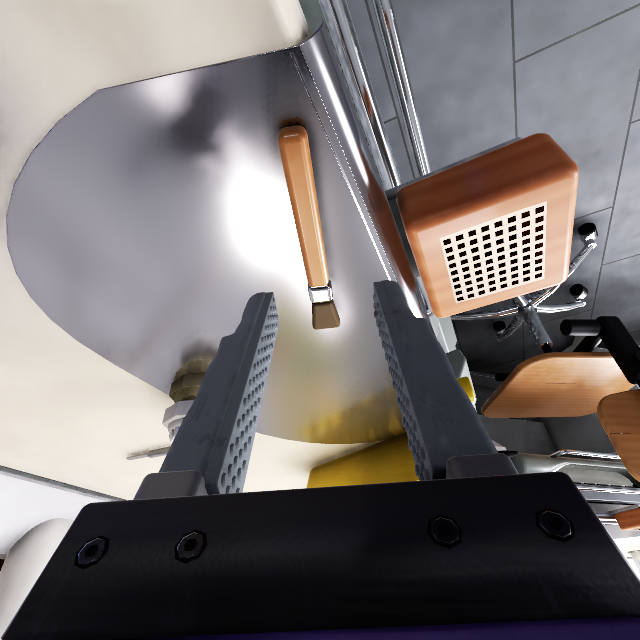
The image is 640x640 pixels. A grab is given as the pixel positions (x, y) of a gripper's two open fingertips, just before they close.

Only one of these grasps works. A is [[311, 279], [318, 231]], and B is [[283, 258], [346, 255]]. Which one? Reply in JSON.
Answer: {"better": "B", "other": "too_narrow"}

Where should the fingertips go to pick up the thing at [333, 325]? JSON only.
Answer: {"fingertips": [[284, 250], [343, 243]]}

